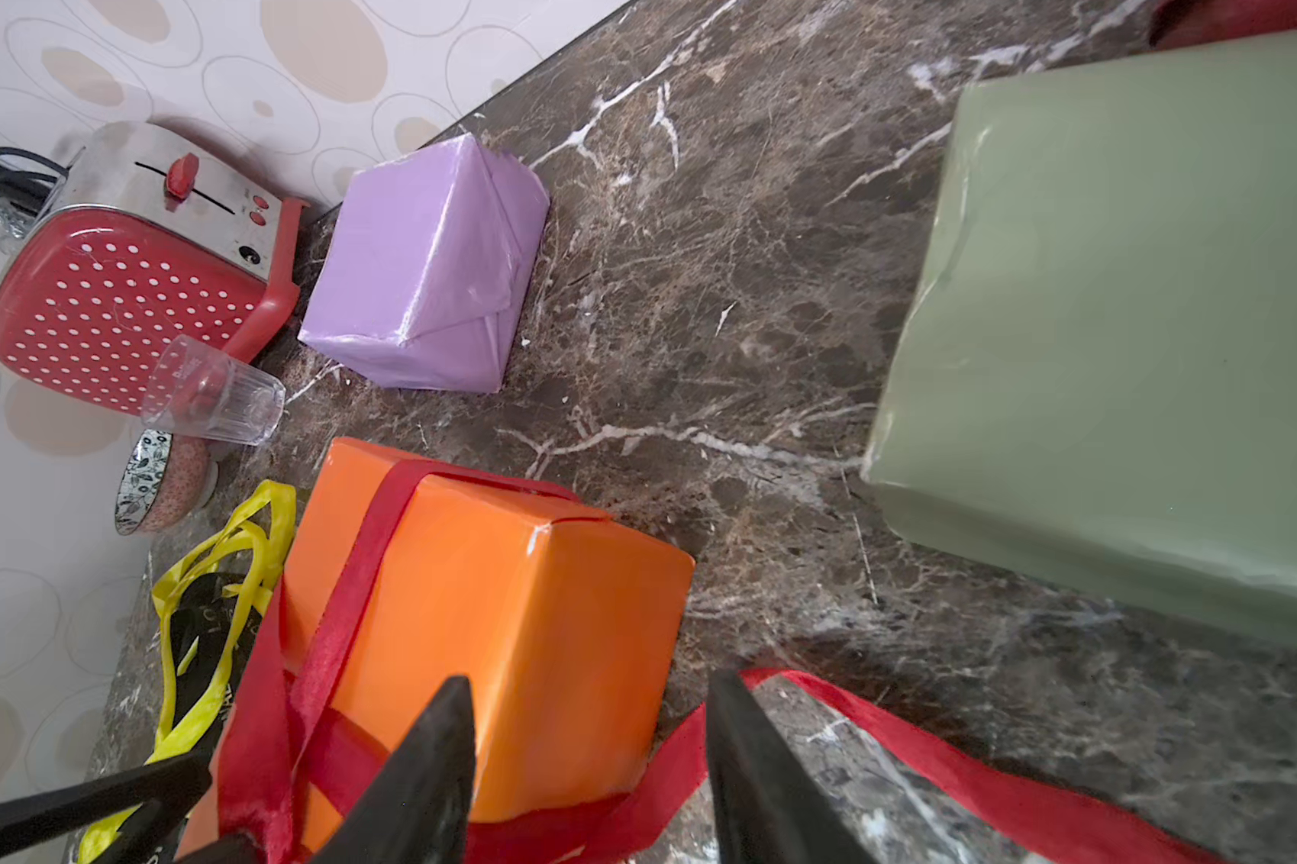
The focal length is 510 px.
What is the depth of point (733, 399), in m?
0.246
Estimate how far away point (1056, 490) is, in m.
0.125
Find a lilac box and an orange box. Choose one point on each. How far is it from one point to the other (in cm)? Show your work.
Lilac box: at (416, 301), depth ≈ 28.7 cm
Orange box: at (527, 596), depth ≈ 14.7 cm
Gap in the image plane ≈ 13.2 cm
Depth gap = 28.7 - 14.7 = 14.0 cm
Straight-line distance = √(gap in the image plane² + depth gap²) = √(13.2² + 14.0²) = 19.2 cm
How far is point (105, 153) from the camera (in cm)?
46.5
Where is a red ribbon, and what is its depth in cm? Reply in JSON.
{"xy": [1062, 825], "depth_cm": 14.7}
